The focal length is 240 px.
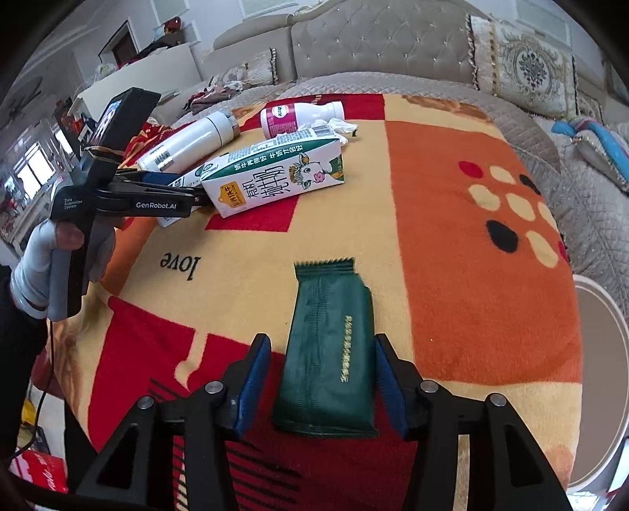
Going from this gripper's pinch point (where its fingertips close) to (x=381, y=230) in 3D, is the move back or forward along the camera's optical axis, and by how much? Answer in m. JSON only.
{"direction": "forward", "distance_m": 0.038}

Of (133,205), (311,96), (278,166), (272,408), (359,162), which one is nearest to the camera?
(272,408)

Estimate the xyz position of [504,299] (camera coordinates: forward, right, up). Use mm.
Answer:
(119, 118, -13)

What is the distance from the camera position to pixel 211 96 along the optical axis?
104.3 centimetres

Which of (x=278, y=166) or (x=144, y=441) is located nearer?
(x=144, y=441)

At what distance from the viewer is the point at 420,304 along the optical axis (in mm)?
131

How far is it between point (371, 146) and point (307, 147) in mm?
111

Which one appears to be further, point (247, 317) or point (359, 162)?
point (359, 162)

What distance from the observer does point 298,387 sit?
0.336 feet

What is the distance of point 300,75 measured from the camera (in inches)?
47.05

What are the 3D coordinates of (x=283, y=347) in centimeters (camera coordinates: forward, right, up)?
(13.3, -1.9, -3.8)

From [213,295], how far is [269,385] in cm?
7.9

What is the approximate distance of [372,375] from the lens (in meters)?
0.10

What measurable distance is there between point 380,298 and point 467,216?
10.5 centimetres

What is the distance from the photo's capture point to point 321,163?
184 mm

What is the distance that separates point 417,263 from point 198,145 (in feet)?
1.10

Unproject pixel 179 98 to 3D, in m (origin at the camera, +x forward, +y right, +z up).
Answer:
(1.176, -0.996, 1.313)

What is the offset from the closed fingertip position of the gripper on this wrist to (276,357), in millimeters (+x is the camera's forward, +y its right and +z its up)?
(1, -24, -8)

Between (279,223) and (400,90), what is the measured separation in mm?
967

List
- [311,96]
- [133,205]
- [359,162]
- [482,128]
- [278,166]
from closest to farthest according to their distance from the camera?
[133,205] → [278,166] → [359,162] → [482,128] → [311,96]

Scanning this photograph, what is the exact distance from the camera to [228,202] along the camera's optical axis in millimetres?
194

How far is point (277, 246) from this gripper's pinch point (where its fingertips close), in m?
0.08

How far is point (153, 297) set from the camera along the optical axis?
0.575ft

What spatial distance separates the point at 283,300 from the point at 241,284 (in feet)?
0.12

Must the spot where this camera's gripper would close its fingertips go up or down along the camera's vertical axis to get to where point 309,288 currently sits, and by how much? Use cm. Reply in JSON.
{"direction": "up", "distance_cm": 3.2}

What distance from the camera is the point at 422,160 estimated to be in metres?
0.21
